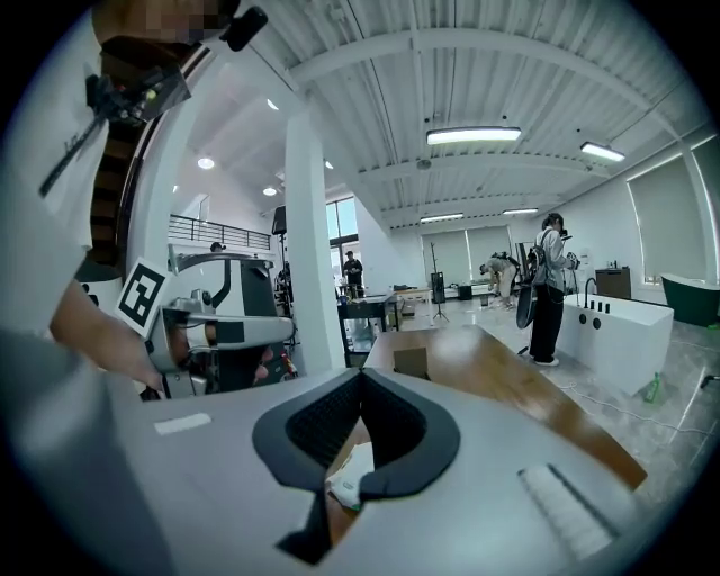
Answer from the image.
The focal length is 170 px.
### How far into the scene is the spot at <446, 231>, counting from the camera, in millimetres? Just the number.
4565

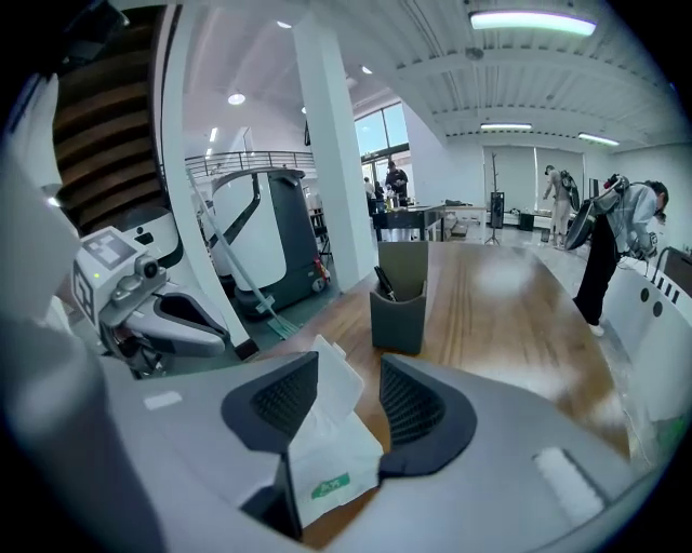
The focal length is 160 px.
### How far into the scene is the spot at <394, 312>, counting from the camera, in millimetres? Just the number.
234

